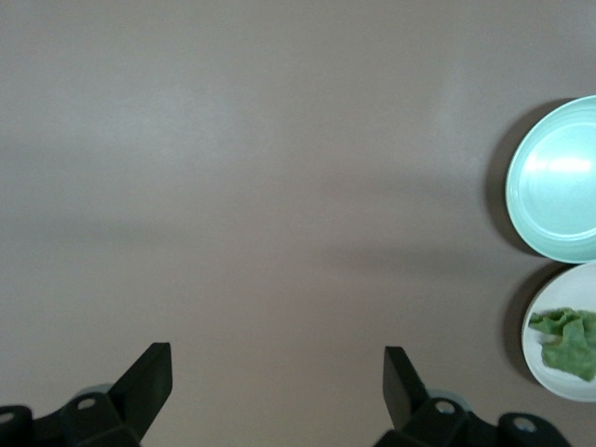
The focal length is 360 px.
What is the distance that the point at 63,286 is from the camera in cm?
47.9

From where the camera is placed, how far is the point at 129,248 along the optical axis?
18.44 inches

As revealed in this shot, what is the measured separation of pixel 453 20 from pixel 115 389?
1.576 feet

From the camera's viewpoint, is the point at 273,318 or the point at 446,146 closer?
the point at 446,146

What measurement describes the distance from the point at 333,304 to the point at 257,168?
20.5 centimetres

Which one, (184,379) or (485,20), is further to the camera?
(184,379)

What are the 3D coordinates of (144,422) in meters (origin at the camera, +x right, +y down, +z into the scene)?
(-0.055, 0.069, 0.126)

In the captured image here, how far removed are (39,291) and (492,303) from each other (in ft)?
1.997

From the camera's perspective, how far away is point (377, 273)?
1.554 ft

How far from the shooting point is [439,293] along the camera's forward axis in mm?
479

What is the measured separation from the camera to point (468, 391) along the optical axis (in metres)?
0.508

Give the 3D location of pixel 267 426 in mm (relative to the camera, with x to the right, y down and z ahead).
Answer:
(-48, 288, 520)

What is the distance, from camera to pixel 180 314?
0.486 meters

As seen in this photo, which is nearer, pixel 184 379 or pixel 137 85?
pixel 137 85

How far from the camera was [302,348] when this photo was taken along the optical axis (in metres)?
0.495

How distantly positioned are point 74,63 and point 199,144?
173 mm

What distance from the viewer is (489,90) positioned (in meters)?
0.429

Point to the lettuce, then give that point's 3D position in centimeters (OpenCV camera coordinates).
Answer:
[568,341], at (35.0, 14.9, 46.8)
